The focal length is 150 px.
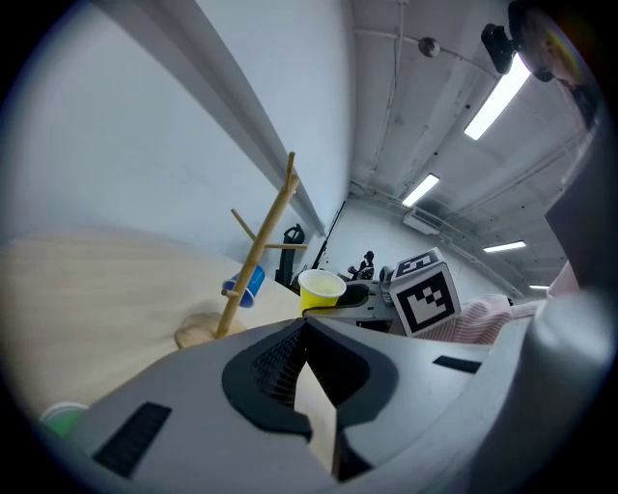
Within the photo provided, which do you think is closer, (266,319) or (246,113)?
(266,319)

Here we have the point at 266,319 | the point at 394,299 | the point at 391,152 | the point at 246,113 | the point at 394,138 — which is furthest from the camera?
the point at 391,152

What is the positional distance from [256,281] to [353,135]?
2816 mm

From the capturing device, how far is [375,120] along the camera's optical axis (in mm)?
1707

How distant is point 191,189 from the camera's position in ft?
1.901

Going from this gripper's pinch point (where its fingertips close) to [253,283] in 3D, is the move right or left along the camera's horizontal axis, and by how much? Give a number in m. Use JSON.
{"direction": "left", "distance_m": 0.112}

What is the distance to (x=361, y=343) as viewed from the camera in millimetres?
68

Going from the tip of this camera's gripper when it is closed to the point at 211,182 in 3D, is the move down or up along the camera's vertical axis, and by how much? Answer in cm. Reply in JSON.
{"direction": "up", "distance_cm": 37.4}

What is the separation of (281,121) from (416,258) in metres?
0.921

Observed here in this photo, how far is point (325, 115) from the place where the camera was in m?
1.057

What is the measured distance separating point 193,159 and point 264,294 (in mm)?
683

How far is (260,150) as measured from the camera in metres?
0.858

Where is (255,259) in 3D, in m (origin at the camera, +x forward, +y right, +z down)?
(0.226, -0.081, 0.026)

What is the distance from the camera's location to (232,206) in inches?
34.41

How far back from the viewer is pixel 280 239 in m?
1.750

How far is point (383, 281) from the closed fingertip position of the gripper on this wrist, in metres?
0.120

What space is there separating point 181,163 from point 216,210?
1.123 ft

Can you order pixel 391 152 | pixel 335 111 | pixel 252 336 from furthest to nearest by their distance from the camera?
pixel 391 152
pixel 335 111
pixel 252 336

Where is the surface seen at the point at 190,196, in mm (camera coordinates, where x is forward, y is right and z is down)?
(588, -563, -228)

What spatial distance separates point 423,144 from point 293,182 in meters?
2.955

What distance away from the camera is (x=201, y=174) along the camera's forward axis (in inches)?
23.13

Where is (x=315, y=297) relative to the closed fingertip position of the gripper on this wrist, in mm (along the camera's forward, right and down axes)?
(76, 4, 20)

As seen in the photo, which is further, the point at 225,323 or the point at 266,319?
the point at 266,319

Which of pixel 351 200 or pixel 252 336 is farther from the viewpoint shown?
pixel 351 200

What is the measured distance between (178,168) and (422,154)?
3.281 meters

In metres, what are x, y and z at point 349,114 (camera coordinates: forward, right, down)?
(1.509, 0.569, -1.696)

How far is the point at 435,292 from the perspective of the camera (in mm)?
108
